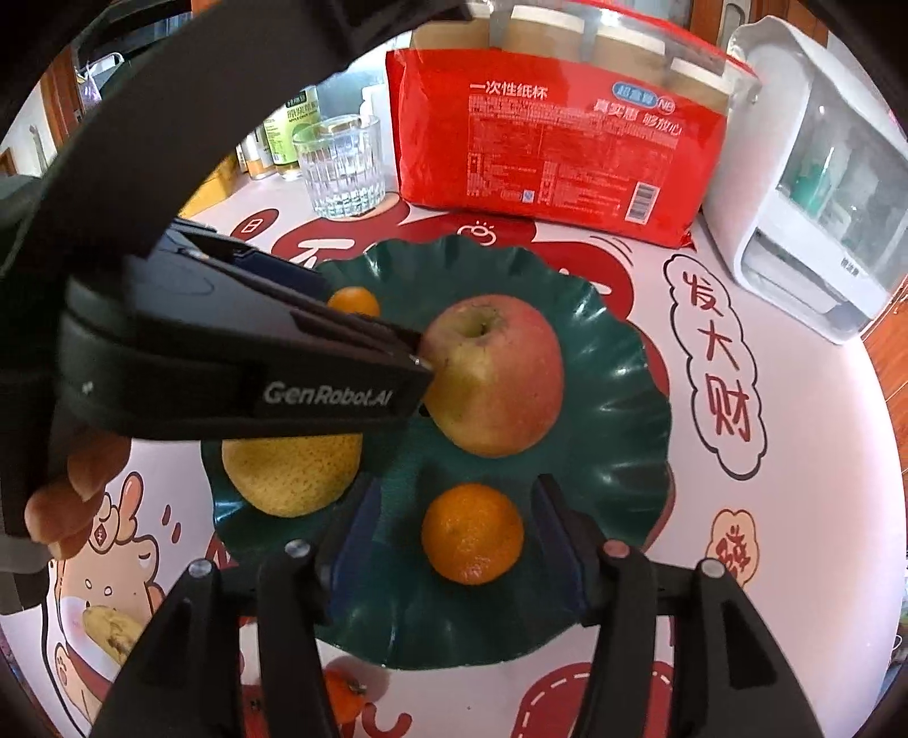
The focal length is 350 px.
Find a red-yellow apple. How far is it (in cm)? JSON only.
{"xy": [493, 352], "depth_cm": 12.4}
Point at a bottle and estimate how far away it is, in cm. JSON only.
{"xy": [298, 113], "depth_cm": 27.4}
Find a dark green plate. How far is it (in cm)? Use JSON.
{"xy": [606, 447], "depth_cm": 15.4}
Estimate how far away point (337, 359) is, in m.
0.061
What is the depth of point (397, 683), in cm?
11.2
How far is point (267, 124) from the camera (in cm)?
27.6
